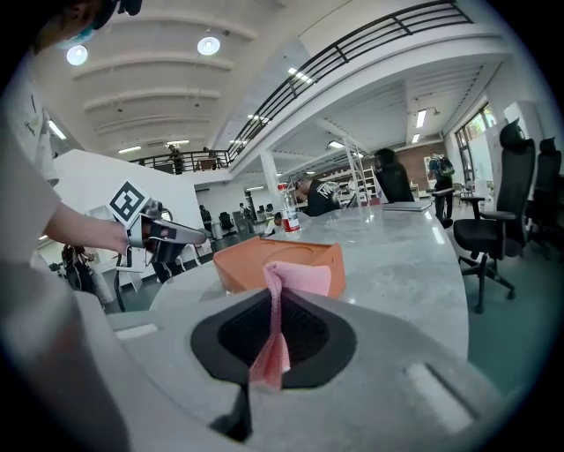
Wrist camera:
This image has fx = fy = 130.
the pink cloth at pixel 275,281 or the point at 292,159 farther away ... the point at 292,159
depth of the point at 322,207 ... 4.0 feet
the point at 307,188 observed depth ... 4.7 feet
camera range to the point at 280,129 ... 8.6 feet
